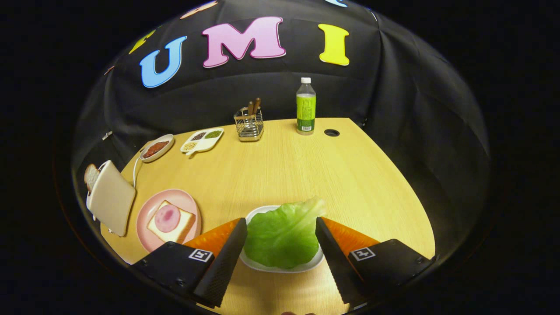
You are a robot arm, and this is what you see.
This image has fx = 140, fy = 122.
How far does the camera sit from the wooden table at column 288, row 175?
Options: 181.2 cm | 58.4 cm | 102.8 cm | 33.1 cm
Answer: 33.1 cm
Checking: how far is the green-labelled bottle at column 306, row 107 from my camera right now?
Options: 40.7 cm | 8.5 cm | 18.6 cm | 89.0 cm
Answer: 40.7 cm
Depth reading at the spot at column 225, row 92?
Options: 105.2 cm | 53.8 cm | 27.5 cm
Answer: 53.8 cm
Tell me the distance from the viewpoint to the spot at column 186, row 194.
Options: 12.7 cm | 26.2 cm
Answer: 26.2 cm
